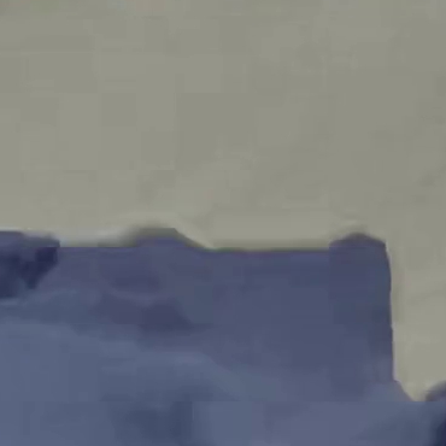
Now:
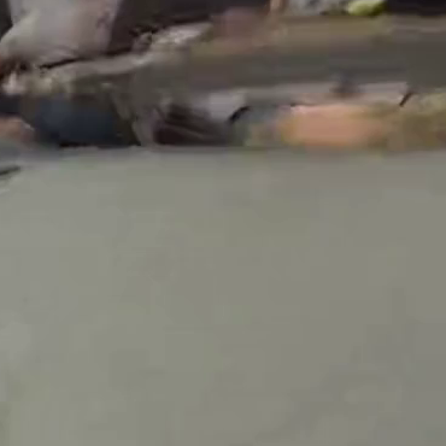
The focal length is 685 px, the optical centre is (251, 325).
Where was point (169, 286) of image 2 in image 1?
out of view
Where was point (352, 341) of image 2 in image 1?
out of view
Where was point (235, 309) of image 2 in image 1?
out of view
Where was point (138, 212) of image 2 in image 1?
out of view
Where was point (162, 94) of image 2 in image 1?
out of view
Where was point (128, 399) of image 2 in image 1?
out of view
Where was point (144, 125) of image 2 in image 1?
out of view
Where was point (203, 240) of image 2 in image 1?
out of view
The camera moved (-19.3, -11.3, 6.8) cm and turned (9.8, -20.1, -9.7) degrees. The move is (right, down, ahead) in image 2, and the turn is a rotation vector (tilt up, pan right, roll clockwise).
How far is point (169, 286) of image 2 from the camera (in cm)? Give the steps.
Same point in image 1: out of view, so can't triangulate
Estimated depth ≈ 66.0 cm
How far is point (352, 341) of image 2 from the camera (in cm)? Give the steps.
Same point in image 1: out of view, so can't triangulate
Estimated depth ≈ 51.6 cm
